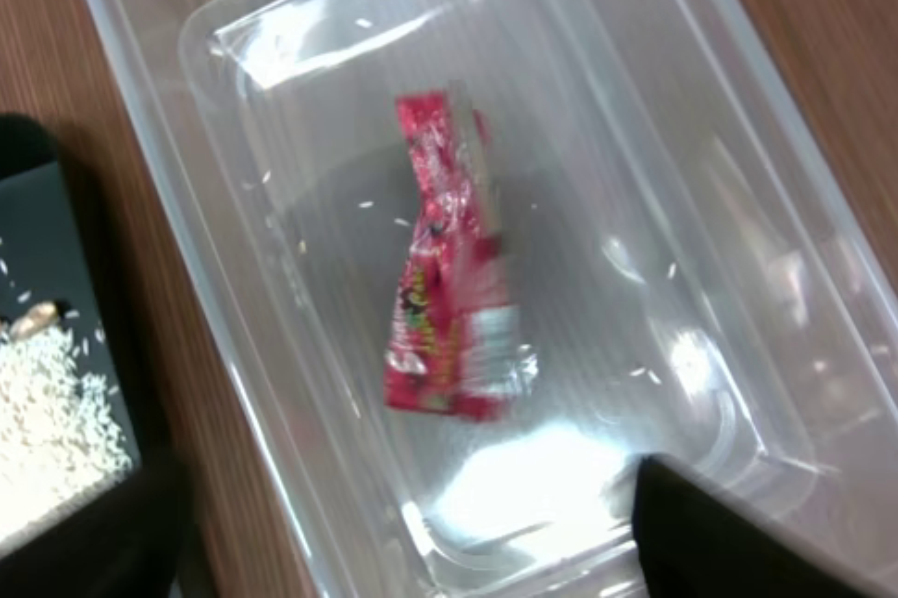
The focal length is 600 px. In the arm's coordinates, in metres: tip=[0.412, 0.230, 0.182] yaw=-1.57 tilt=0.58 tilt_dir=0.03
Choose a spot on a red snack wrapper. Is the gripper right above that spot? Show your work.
Red snack wrapper: pixel (452, 345)
Where the gripper would land: (418, 402)
Gap right in the picture ≈ 0.013 m
Gap up in the picture ≈ 0.021 m
Picture right, in the arm's axes = (cos(yaw), sin(yaw)) = (cos(-1.57), sin(-1.57)) = (0.001, -1.000)
Picture up, in the arm's axes = (-sin(yaw), cos(yaw)) = (1.000, 0.001)
Move = gap right * picture right + gap up * picture up = 0.013 * (0.001, -1.000) + 0.021 * (1.000, 0.001) = (0.021, -0.013) m
Target = tip + move = (0.412, 0.230) + (0.021, -0.013) = (0.433, 0.217) m
Distance to move = sqrt(0.021^2 + (-0.013)^2) = 0.025 m
Lined up (within 0.02 m)? 0.025 >= 0.02, so no
